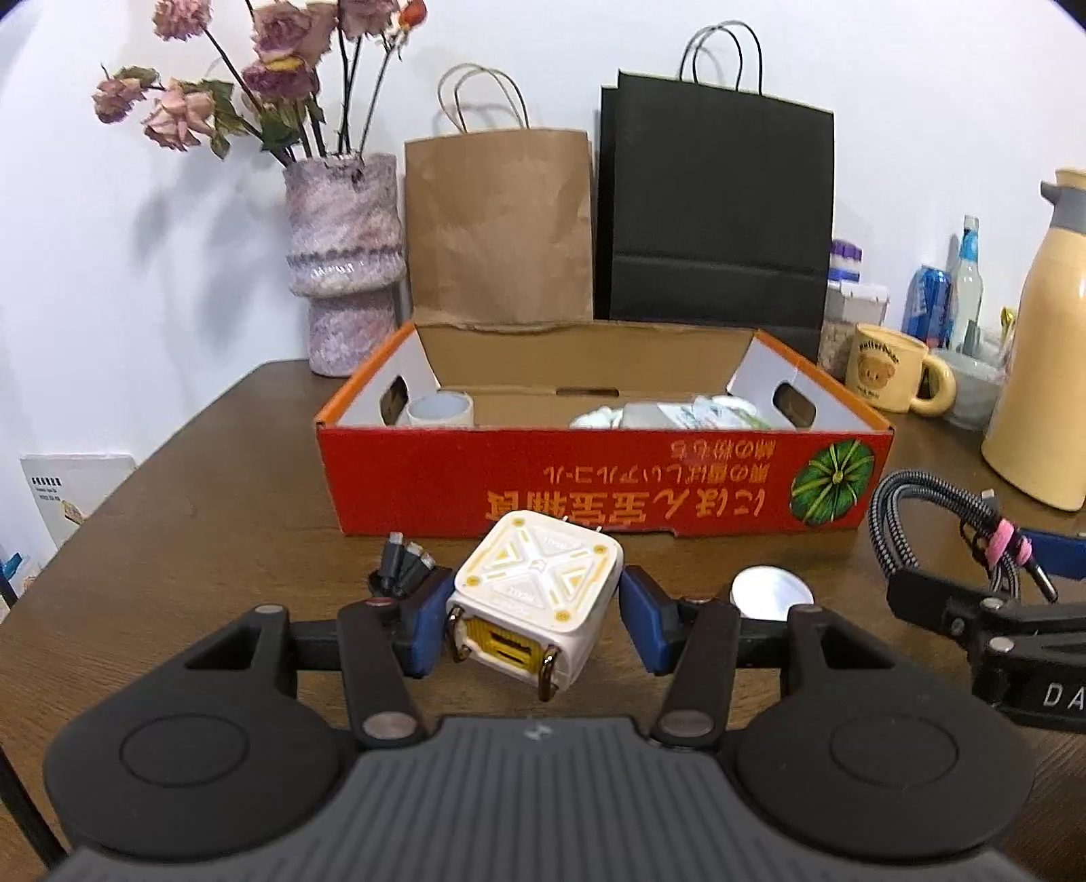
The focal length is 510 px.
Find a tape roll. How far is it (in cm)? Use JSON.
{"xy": [440, 411], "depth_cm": 34.7}
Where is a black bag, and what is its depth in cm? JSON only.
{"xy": [720, 211], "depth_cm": 46.0}
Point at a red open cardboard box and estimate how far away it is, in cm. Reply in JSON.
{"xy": [605, 475], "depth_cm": 25.7}
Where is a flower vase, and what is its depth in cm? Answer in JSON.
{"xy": [343, 265], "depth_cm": 46.2}
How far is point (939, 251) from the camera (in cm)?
57.3
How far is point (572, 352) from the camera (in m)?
0.461
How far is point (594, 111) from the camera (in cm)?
50.2
